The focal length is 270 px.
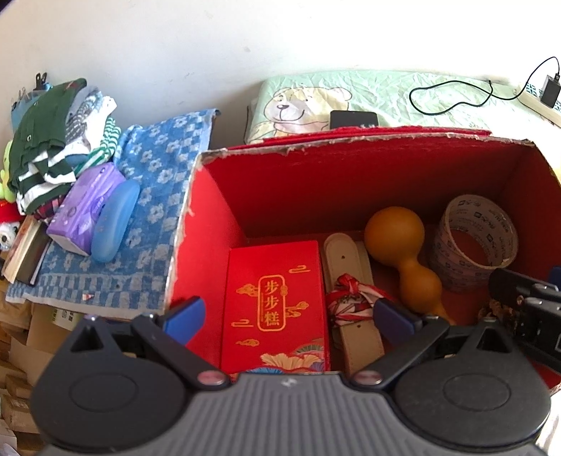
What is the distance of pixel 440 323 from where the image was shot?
82mm

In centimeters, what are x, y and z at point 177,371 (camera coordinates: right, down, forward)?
(-2.8, 3.8, 6.1)

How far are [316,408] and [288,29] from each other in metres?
0.565

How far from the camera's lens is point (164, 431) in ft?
0.124

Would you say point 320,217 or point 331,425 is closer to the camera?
point 331,425

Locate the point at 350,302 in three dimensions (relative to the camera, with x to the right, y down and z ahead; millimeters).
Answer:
(57, 61, 208)

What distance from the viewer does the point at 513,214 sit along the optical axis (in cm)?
19.2

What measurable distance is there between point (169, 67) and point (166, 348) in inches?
24.15

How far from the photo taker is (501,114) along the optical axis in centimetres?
35.0

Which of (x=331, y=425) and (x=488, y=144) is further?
(x=488, y=144)

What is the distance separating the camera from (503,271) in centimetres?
10.6

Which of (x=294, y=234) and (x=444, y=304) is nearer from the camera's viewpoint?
(x=444, y=304)

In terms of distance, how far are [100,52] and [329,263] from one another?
0.675 m

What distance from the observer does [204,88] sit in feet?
1.771

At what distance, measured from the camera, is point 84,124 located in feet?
1.250

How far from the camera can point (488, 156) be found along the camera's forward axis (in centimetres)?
17.0

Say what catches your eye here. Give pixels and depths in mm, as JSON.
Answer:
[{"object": "glossy red packet", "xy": [276, 305], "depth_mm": 206}, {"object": "smooth gourd", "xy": [401, 247], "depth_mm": 213}]

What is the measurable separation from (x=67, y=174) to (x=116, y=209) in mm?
171
